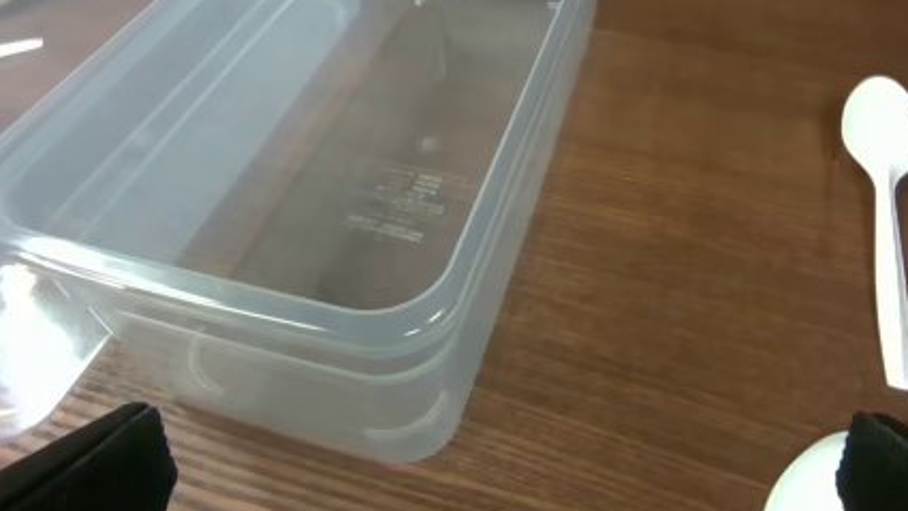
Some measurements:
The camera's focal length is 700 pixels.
How far are the gripper fingertips from the container near (270,199)?
23.4 cm
How much left-right adjustment before the fingers are lined up with the white spoon near (883,122)?
18.1 cm to the right
